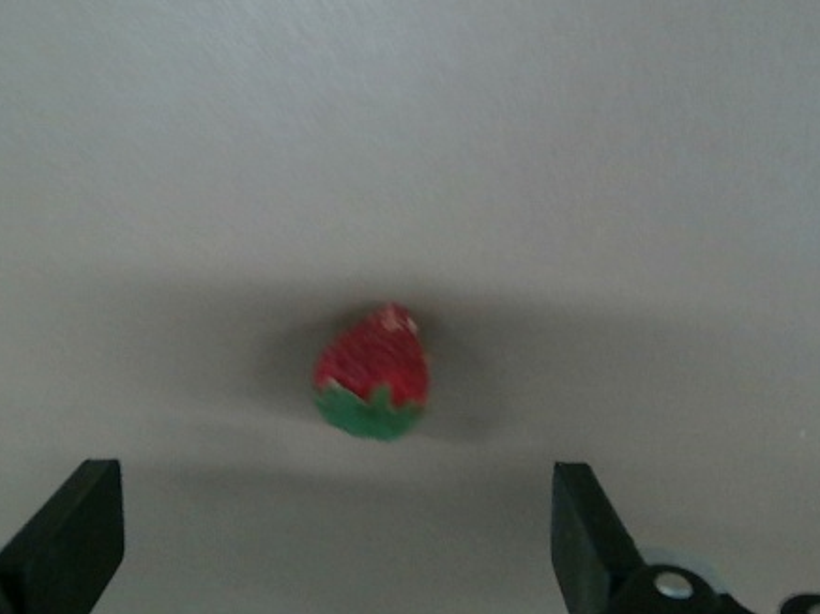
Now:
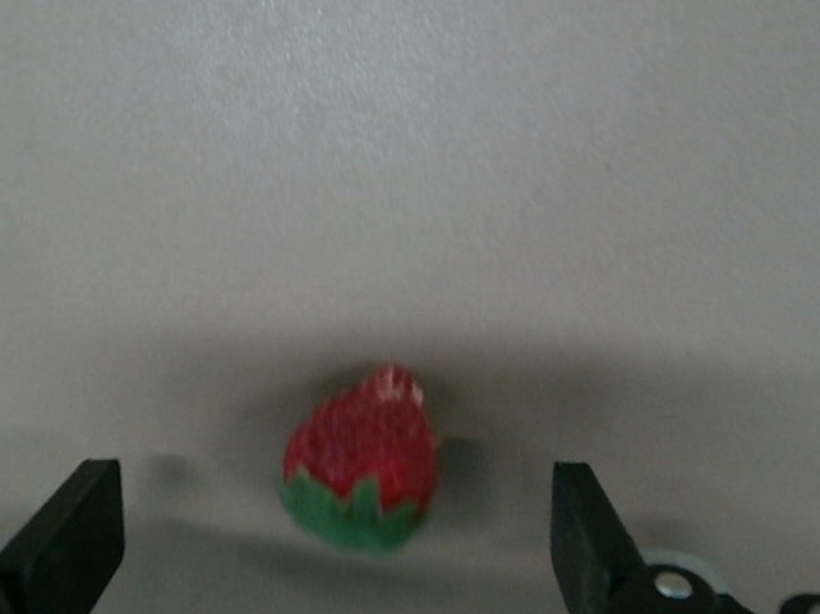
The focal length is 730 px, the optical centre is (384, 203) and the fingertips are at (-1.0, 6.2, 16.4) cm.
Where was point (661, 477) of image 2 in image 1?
[596, 391]
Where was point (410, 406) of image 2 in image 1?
[408, 334]
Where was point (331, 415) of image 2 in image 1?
[350, 341]
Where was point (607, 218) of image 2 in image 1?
[552, 190]
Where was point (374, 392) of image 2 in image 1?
[380, 323]
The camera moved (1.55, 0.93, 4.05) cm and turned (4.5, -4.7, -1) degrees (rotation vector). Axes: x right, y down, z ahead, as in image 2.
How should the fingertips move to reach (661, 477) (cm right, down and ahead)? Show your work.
Match in image 1: (596, 391)
Lens distortion: small, but the parallax is too slight for a reliable depth
Depth ≈ 15.9 cm
Right of the camera = (x - centre x) · depth / focal length = (661 - 384) · 15.9 / 730 = 6.0 cm
Down from the camera = (y - centre y) · depth / focal length = (477 - 203) · 15.9 / 730 = 6.0 cm
From the fingertips = (right, down, depth) - fingertips = (6.0, 6.0, 15.9) - (-1.0, 6.2, 16.4) = (7.0, -0.2, -0.5) cm
If I closed now, would that point be between the fingertips? no
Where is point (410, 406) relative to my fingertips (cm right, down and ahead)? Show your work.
Match in image 1: (408, 334)
Lens distortion: small
With the camera's turn undone = (408, 334) rotated by (-4.5, 4.7, 1) degrees = (466, 396)
Parallax in x = 466 - 410 = 56 px
Pixels from centre = 466 - 384 = 82 px
Depth = (focal length · move right - pixels from centre · move ahead) / parallax = (730 · 1.55 - 82 · 4.05) / 56 = (1131.5 - 332.1) / 56 = 799.4 / 56 = 14.3 cm
Right of the camera = (x - centre x) · depth / focal length = (410 - 384) · 14.3 / 730 = 0.5 cm
Down from the camera = (y - centre y) · depth / focal length = (406 - 203) · 14.3 / 730 = 4.0 cm
From the fingertips = (right, down, depth) - fingertips = (0.5, 4.0, 14.3) - (-1.0, 6.2, 16.4) = (1.5, -2.2, -2.1) cm
If I closed now, would that point be between the fingertips? no
